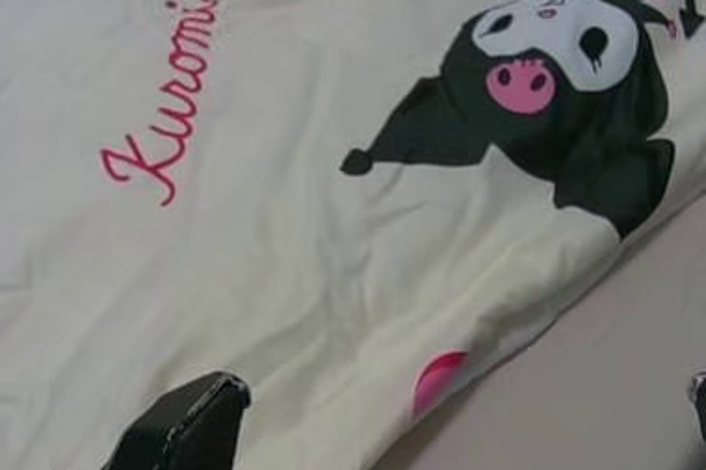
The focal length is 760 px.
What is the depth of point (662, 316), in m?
0.43
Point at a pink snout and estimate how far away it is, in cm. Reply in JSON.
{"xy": [522, 86], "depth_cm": 44.4}
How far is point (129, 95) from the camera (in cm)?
43.4
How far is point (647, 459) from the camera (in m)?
0.41
